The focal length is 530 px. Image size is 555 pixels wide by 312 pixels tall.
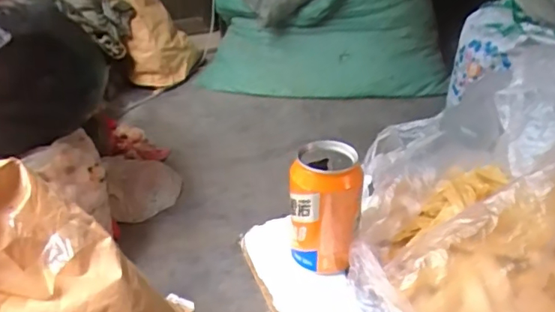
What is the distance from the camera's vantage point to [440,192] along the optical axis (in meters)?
0.52

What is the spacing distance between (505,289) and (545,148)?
0.16 m

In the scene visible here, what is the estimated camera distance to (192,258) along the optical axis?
1.37 metres

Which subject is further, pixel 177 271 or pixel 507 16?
pixel 507 16

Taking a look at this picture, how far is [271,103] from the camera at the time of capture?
2448 mm

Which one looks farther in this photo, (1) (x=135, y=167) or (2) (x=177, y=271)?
(1) (x=135, y=167)

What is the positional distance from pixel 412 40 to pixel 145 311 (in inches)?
77.25

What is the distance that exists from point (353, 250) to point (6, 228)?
0.52 m

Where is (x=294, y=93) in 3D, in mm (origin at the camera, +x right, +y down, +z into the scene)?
(80, -298, 2541)

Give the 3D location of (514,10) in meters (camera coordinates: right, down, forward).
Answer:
(0.812, -0.501, 1.834)

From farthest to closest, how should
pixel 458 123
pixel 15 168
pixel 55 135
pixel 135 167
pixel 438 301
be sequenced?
pixel 135 167 > pixel 55 135 > pixel 15 168 > pixel 458 123 > pixel 438 301

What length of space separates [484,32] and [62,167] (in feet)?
4.71

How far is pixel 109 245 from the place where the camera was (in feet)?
2.65

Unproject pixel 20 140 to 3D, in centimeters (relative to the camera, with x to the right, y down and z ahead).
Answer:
(-58.4, -3.5, 121.5)

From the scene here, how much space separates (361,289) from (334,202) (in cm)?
7.7

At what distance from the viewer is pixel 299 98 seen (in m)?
2.50

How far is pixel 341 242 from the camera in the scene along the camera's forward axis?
1.602ft

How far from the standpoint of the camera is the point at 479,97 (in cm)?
60.9

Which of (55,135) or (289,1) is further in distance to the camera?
(289,1)

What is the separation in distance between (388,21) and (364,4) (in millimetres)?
138

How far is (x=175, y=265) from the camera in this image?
1353 mm

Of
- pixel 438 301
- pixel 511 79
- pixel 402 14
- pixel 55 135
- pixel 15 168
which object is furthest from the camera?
pixel 402 14

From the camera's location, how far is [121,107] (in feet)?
8.44
